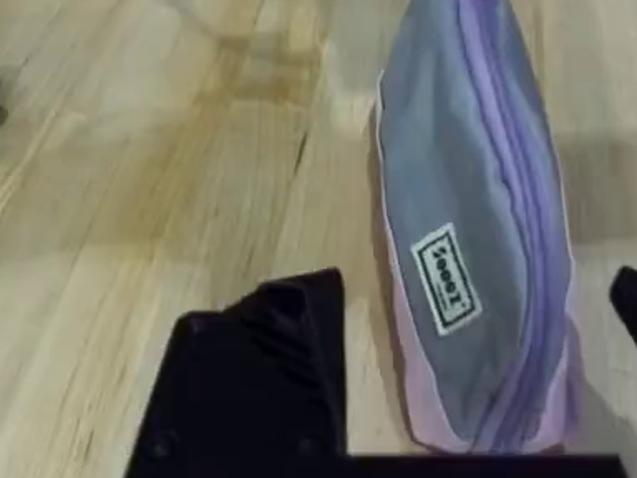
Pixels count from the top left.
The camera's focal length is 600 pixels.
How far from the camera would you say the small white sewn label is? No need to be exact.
Its depth is about 23cm.
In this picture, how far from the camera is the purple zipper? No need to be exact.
The purple zipper sits about 21cm away.
